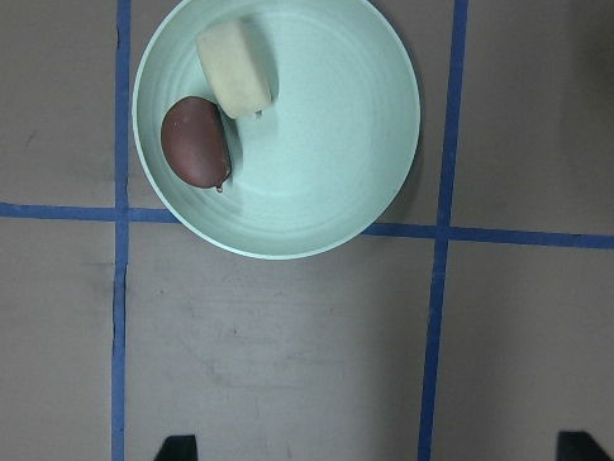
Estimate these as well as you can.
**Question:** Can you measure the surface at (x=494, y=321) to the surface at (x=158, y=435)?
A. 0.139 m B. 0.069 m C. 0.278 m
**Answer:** C

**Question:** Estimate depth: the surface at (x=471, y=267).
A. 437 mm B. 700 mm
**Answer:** A

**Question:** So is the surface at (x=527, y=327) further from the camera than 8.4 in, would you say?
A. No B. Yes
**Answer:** B

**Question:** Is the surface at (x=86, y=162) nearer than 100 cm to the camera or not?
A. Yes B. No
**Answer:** A

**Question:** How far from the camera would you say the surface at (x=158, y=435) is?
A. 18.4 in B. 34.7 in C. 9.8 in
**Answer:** A

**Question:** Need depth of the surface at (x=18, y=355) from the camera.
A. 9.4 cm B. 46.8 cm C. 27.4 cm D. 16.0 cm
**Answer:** B

